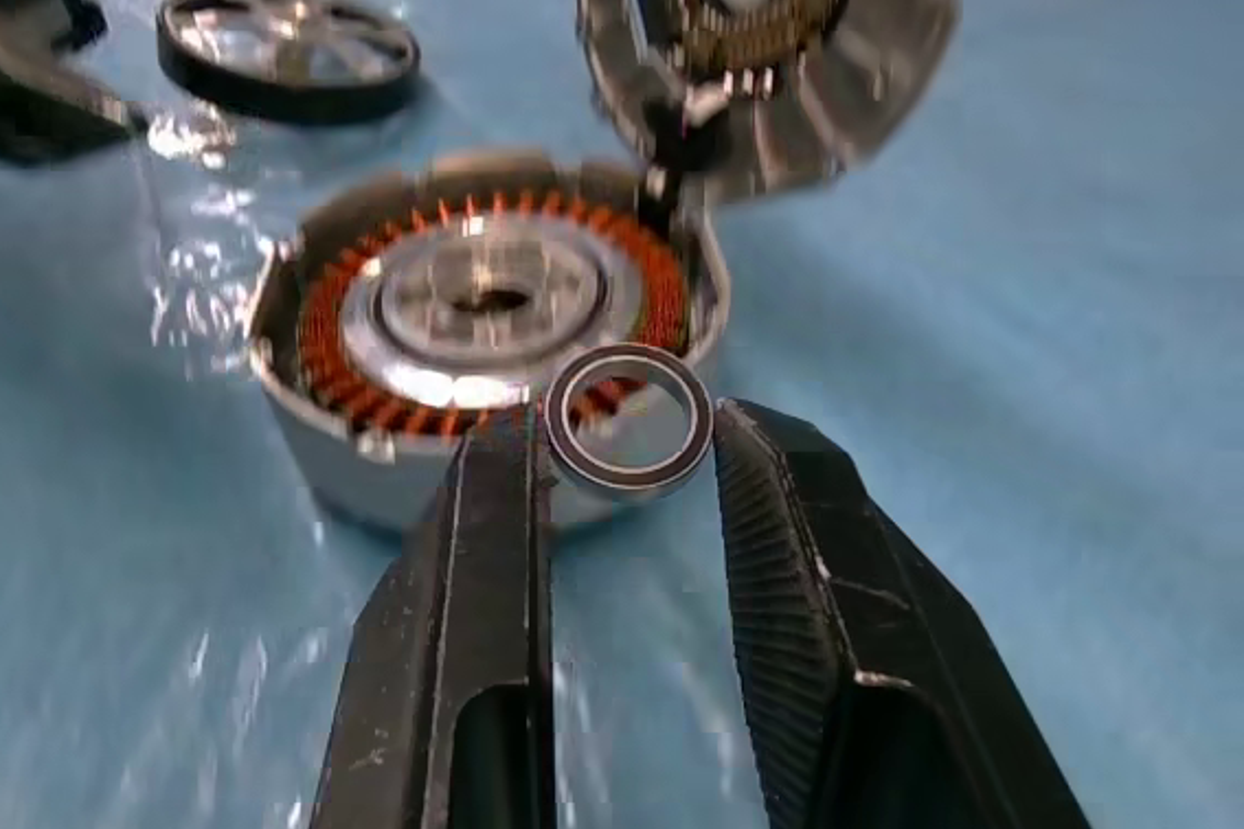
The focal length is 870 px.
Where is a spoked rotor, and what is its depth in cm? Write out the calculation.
Position in the image: (292, 47)
Edges: (155, 36), (418, 73)
Span in the image = √((418 - 155)² + (73 - 36)²) = 266 px
Physical span ≈ 8.2 cm
Distance from the camera = focal length × physical span / span in the image = 870 × 8.2 / 266 = 26.8 cm
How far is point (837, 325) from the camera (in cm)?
20.8
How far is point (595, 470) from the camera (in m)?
0.100
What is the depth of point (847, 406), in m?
0.190
